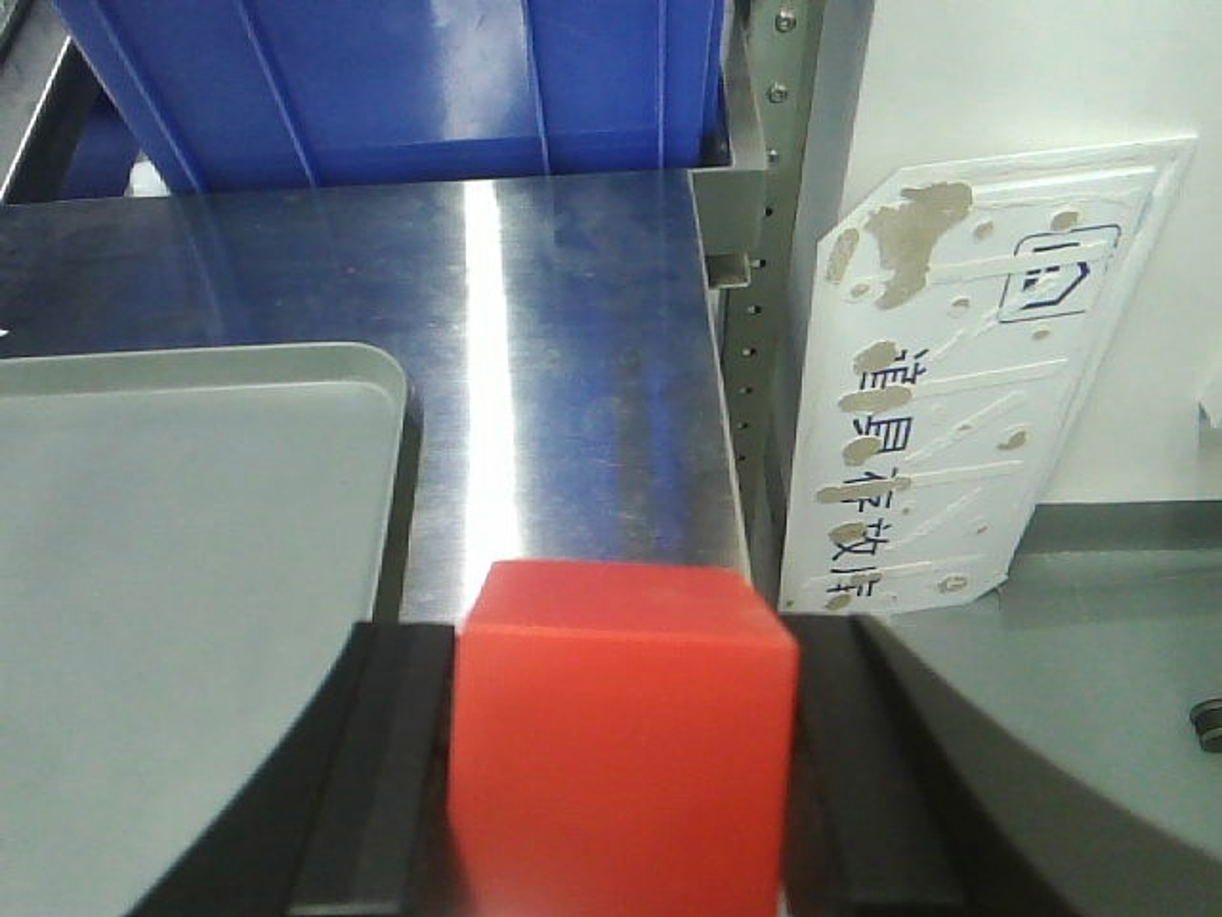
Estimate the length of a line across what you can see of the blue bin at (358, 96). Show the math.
Real size ≈ 31.8 cm
Opposite edges: (109, 96), (722, 96)
Size in the image = 722 − 109 = 613 px
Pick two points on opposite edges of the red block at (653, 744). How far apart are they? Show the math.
Real size ≈ 3.1 cm
Opposite edges: (450, 735), (792, 751)
Size in the image = √((792 − 450)² + (751 − 735)²) = 342 px
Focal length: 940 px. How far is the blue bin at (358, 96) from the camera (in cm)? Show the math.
Depth = focal length × real size ÷ size in the image = 940 × 31.8 ÷ 613 = 48.8 cm
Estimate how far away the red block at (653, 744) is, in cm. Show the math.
Depth = focal length × real size ÷ size in the image = 940 × 3.1 ÷ 342 = 8.5 cm
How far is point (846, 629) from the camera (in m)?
0.102
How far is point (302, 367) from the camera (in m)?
0.421
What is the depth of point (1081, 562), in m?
1.277
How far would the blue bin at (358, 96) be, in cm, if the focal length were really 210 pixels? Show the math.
Depth = focal length × real size ÷ size in the image = 210 × 31.8 ÷ 613 = 10.9 cm
